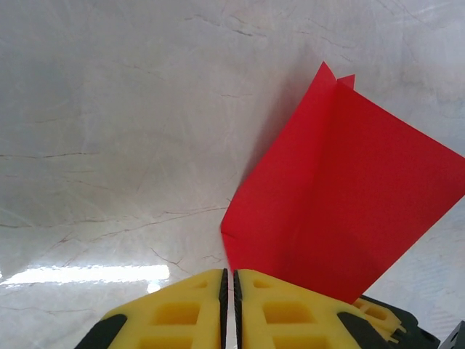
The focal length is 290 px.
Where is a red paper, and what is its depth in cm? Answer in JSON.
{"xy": [351, 183], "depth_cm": 14.0}
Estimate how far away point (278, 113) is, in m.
0.145
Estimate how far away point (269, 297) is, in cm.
7.0
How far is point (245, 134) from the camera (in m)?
0.137
